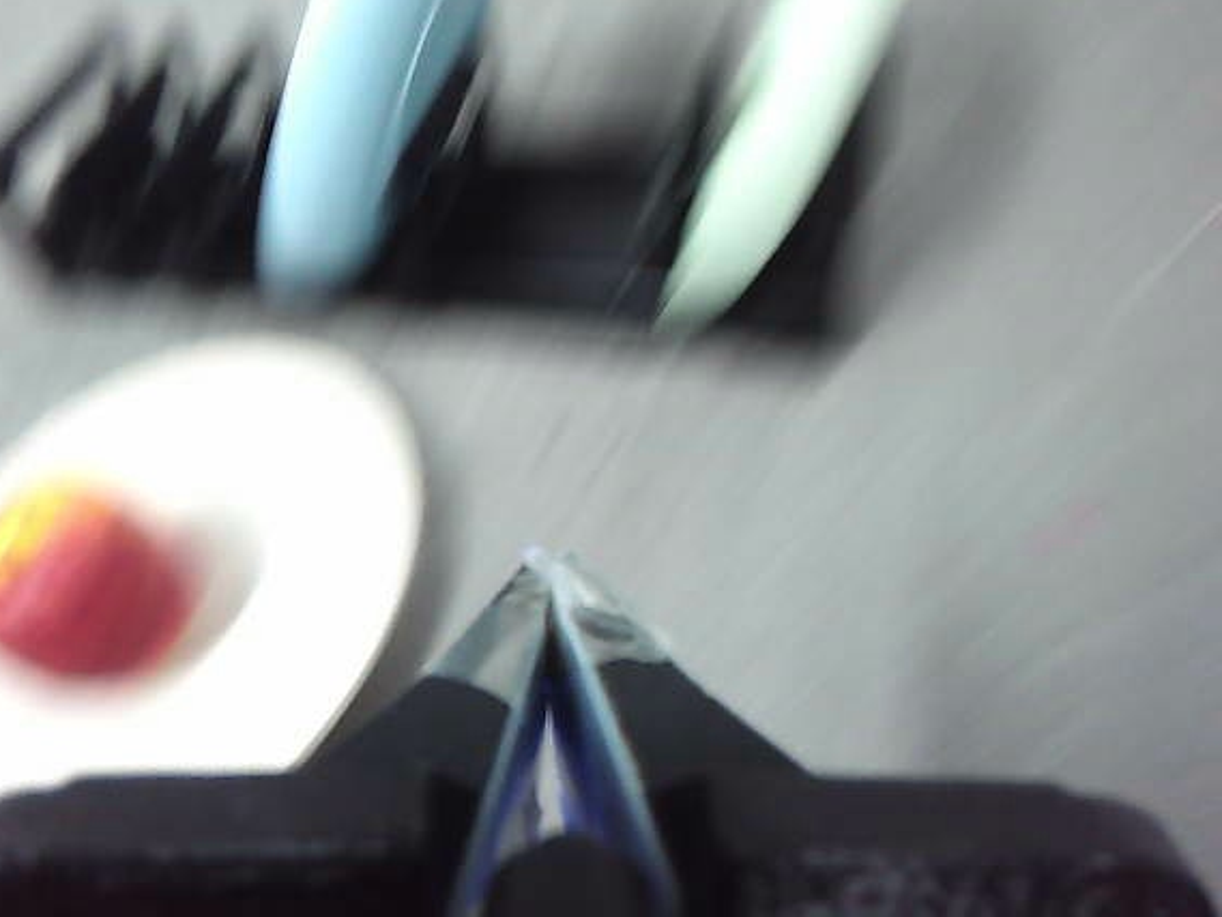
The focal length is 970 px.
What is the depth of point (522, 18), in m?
0.61
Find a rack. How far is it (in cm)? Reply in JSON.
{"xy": [535, 233], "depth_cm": 46.7}
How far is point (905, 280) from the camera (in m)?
0.41
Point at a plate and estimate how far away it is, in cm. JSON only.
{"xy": [310, 510], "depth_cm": 37.5}
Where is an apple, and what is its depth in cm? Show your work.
Location: (74, 578)
Edge pixels: (24, 662), (129, 508)
Apparent size = sqrt((129 - 24)^2 + (662 - 508)^2) = 186 px
Real size: about 5.8 cm
Depth = focal length * real size / apparent size = 970 * 5.8 / 186 = 30.2 cm
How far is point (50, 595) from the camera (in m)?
0.30
